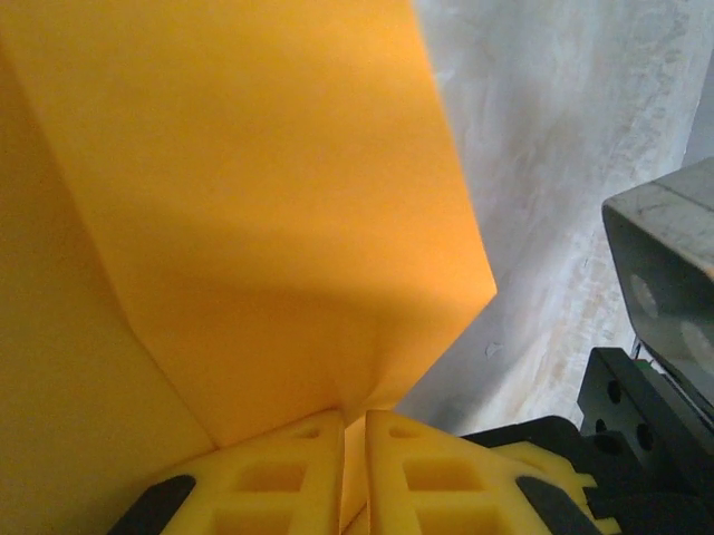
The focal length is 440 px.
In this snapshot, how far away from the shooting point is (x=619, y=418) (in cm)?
12.2

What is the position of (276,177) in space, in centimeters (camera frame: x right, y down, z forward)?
(-1.2, -1.5, 6.9)

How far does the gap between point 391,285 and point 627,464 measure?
0.249ft

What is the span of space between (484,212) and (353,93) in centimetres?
6.6

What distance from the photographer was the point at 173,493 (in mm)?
60

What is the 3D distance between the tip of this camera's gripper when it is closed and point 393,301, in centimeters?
2.9

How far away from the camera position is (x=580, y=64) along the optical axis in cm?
15.7

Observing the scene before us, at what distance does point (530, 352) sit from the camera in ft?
0.660

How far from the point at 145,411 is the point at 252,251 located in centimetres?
2.8

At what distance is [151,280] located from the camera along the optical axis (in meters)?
0.059

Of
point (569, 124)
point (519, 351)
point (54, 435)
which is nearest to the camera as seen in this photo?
point (54, 435)

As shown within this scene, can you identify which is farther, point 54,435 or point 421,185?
point 421,185

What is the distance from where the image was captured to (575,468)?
10.7 cm

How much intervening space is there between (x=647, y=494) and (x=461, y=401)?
0.062 meters

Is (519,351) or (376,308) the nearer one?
(376,308)

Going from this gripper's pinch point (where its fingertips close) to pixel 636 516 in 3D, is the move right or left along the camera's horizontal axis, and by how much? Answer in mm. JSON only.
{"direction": "right", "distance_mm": 59}

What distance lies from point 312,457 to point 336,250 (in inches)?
1.41

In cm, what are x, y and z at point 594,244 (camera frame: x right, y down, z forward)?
(13.6, -1.5, 24.3)

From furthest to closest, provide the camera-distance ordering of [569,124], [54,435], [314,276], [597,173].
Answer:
[597,173]
[569,124]
[314,276]
[54,435]

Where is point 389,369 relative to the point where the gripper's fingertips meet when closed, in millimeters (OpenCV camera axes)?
(9, -11, 11)

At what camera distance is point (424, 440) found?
0.076 m

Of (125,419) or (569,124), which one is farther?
(569,124)

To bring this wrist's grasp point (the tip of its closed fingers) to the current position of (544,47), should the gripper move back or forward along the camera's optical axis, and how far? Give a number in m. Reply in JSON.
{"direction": "forward", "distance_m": 0.037}

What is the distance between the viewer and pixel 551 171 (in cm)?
16.2

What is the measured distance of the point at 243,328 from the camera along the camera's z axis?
0.073 m

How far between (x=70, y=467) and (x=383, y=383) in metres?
0.065

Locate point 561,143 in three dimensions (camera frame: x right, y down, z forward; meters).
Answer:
(0.079, -0.048, 0.162)
